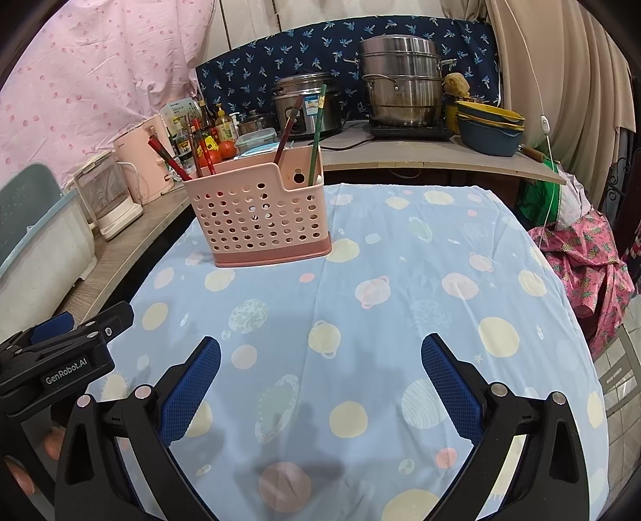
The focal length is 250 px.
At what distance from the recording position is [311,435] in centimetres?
18.0

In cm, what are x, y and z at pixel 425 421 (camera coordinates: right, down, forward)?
(8.9, 13.1, 17.1)

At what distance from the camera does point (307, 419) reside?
192mm

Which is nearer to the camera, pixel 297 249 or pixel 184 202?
pixel 297 249

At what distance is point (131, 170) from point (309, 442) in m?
0.77

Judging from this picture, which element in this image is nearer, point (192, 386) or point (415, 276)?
point (192, 386)

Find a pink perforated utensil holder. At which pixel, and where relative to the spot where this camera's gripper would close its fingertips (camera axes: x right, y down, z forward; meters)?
(261, 219), offset (-0.081, -0.102, 0.184)

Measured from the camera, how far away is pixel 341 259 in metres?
0.34

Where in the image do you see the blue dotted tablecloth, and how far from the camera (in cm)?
[401, 289], 28.5 cm

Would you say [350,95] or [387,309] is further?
[350,95]

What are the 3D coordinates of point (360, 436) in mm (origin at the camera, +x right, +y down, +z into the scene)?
(32, 141, 174)

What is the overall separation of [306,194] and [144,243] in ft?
1.18

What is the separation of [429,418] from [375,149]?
66.9cm

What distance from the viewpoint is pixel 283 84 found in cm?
70.5

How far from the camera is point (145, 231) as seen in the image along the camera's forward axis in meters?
0.44

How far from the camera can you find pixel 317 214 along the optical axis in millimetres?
321

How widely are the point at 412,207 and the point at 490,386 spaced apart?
15.92 inches

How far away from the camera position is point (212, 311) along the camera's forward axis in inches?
11.79

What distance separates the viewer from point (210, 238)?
33.8cm
